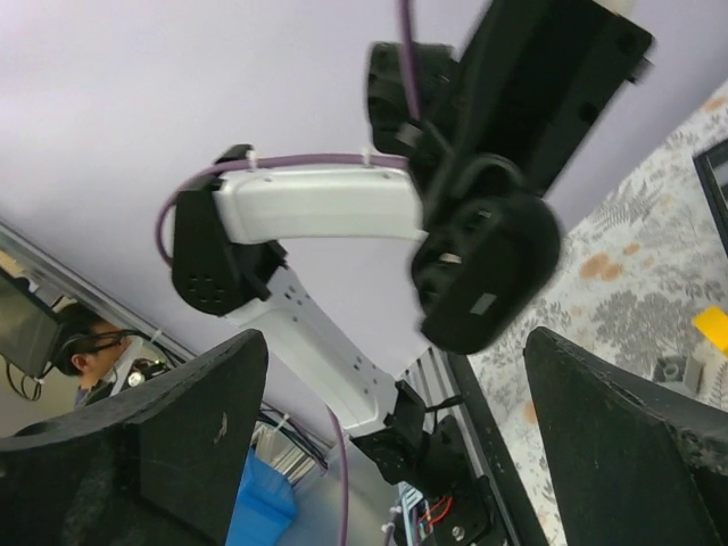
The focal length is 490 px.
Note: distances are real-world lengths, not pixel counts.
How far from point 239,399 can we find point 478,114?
0.457 ft

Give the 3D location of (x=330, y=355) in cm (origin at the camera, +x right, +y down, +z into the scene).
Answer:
(-3.2, 8.1, 48.4)

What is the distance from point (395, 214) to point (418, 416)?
28.1 centimetres

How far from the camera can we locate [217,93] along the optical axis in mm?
731

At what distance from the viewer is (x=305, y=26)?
700 mm

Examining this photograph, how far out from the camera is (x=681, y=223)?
1.853 feet

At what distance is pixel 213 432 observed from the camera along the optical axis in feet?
0.36

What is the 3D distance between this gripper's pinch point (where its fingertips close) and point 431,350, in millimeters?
737

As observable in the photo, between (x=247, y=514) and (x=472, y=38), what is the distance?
2.634ft

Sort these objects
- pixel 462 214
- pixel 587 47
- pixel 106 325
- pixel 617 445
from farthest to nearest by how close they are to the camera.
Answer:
pixel 106 325, pixel 587 47, pixel 462 214, pixel 617 445

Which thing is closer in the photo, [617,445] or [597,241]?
[617,445]

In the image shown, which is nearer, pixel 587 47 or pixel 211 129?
pixel 587 47

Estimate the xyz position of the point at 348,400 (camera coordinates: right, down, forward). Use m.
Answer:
(-0.015, 0.131, 0.504)

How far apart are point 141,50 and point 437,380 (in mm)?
651

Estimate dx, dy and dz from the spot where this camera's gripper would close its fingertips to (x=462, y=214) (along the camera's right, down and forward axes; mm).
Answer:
(23, -39, 12)

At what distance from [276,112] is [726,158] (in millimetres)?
595

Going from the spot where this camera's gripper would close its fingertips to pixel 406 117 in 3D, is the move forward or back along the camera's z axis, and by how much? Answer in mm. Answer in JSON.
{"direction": "forward", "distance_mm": 159}

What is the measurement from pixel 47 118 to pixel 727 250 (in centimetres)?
88.6

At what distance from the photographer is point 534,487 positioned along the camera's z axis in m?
0.49

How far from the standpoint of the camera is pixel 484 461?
569 mm

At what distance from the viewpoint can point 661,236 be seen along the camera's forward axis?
1.905 ft

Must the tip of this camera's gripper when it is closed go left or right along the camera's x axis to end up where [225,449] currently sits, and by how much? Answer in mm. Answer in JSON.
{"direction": "left", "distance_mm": 42}

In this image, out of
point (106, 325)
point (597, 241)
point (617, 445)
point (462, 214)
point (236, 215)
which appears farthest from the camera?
point (106, 325)

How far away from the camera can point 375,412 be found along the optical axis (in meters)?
0.50

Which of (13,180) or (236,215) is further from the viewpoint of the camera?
(13,180)

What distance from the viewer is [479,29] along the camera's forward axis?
0.701 ft

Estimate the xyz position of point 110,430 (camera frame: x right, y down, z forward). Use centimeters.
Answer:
(-3.8, 2.4, 7.5)
